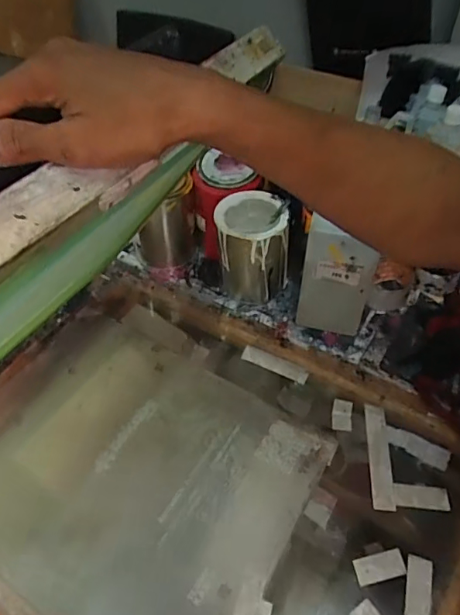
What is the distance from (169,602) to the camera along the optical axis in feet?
1.68

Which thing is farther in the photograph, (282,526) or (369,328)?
(369,328)

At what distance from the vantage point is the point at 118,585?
0.52 metres

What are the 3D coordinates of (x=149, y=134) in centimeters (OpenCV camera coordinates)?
(-4.4, -9.5, 27.5)

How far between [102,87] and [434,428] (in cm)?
57.8

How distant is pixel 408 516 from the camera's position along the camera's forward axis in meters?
0.58

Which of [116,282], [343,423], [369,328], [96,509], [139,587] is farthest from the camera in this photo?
[116,282]

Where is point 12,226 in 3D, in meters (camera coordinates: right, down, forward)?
(-0.111, -0.041, 0.255)

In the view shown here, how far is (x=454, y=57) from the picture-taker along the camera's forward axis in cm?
79.9

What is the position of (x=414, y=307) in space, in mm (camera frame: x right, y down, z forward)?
(290, 0, 780)

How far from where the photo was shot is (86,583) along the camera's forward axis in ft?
1.72

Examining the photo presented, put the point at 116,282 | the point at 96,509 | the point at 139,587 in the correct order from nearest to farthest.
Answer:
the point at 139,587 < the point at 96,509 < the point at 116,282

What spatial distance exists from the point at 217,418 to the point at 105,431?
0.14 m

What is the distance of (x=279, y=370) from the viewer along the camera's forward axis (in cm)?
71.3

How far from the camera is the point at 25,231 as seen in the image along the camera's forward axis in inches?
10.15

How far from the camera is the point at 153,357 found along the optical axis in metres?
0.72

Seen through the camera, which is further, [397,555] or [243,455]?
[243,455]

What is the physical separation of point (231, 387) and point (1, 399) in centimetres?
31.0

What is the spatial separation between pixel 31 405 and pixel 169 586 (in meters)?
0.29

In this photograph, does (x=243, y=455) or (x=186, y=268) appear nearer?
(x=243, y=455)

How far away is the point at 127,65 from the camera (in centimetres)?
27.0

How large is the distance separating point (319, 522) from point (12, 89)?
52.0 centimetres
